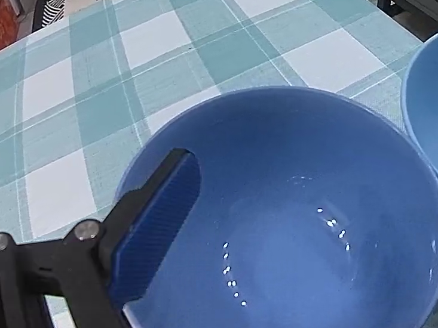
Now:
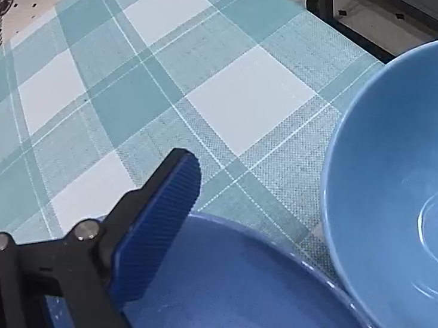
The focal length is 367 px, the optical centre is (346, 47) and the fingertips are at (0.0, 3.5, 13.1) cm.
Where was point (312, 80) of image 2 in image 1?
[382, 56]
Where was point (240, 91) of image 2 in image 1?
[326, 57]
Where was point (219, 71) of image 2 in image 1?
[310, 41]
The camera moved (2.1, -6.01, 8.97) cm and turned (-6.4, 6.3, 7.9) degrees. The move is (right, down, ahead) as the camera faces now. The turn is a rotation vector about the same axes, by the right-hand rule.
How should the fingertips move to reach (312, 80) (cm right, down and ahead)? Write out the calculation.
Match in image 1: (382, 56)
Lens distortion: small
Without the rotation = (382, 56) rotated by (6.4, -6.3, -7.9) degrees = (340, 13)
Parallax in y = 13 - 80 = -67 px
Pixels from centre = 13 - 47 = -34 px
Depth = (focal length * move down - pixels from centre * move ahead) / parallax = (367 * (-6.01) - (-34) * 8.97) / (-67) = (-2205.67 - (-304.98)) / (-67) = -1900.69 / (-67) = 28.4 cm
Right of the camera = (x - centre x) * depth / focal length = (312 - 346) * 28.4 / 367 = -2.6 cm
Down from the camera = (y - centre y) * depth / focal length = (80 - 47) * 28.4 / 367 = 2.6 cm
Offset = (right, down, depth) - fingertips = (-2.6, 2.6, 28.4) - (0.0, 3.5, 13.1) = (-2.6, -0.9, 15.3) cm
If I closed now, would that point be between the fingertips? no
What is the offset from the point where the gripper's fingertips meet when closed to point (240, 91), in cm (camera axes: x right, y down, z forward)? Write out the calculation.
Match in image 1: (326, 57)
Lens distortion: small
Without the rotation = (326, 57) rotated by (6.4, -6.3, -7.9) degrees = (284, 21)
Parallax in y = 21 - 91 = -70 px
Pixels from centre = 21 - 47 = -26 px
Depth = (focal length * move down - pixels from centre * move ahead) / parallax = (367 * (-6.01) - (-26) * 8.97) / (-70) = (-2205.67 - (-233.22)) / (-70) = -1972.45 / (-70) = 28.2 cm
Right of the camera ≈ -8.4 cm
Down from the camera ≈ 3.5 cm
Offset = (right, down, depth) - fingertips = (-8.4, 3.5, 28.2) - (0.0, 3.5, 13.1) = (-8.4, 0.0, 15.1) cm
If I closed now, would that point be between the fingertips? no
